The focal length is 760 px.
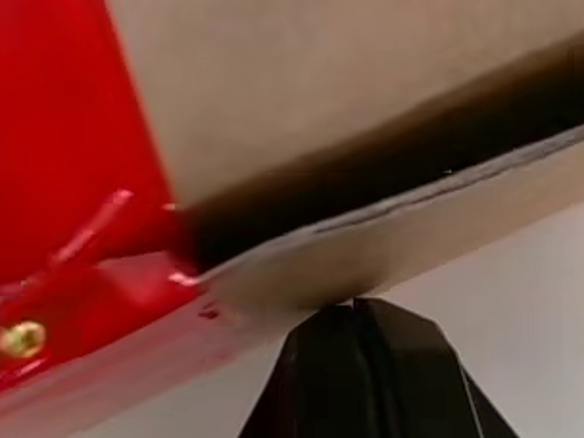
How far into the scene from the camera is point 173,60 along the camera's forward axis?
0.202 feet

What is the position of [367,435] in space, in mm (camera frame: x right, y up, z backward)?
(7, -19, -65)

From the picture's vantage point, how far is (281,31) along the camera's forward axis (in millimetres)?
62

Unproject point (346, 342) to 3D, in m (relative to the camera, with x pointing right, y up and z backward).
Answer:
(0.005, -0.012, -0.075)

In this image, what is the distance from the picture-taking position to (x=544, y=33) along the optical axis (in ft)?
0.203

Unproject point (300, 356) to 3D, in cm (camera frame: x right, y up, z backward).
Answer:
(0.1, -1.3, -7.3)

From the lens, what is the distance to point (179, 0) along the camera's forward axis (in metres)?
0.062

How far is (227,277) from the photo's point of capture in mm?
61

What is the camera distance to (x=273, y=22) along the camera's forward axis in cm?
6.2

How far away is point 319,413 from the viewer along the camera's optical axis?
0.066 m

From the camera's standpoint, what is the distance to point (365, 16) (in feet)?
0.203

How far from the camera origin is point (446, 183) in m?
0.062

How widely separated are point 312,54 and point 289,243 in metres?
0.015
